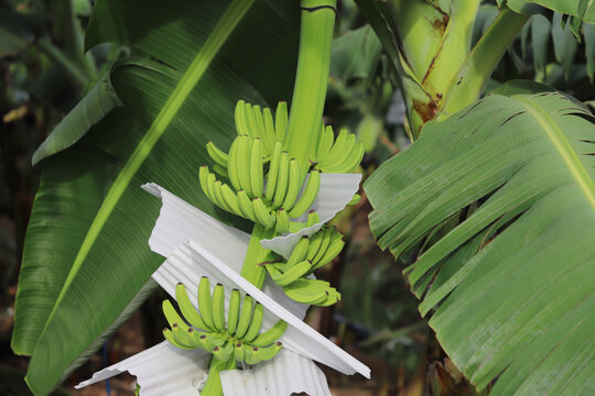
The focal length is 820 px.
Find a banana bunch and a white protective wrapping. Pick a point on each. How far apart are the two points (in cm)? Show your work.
Banana bunch: at (219, 329), depth ≈ 180.2 cm
White protective wrapping: at (272, 309), depth ≈ 175.1 cm
Difference across the image ≈ 12.8 cm
Depth difference = 180.2 - 175.1 = 5.1 cm
Distance = √(difference across the image² + depth difference²) = √(12.8² + 5.1²) = 13.8 cm
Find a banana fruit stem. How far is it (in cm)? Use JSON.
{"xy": [257, 255], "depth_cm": 185.9}
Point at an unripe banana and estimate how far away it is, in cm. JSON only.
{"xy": [256, 168], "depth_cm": 180.8}
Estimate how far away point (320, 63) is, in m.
1.87
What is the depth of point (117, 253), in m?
2.20
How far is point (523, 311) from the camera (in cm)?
157.5
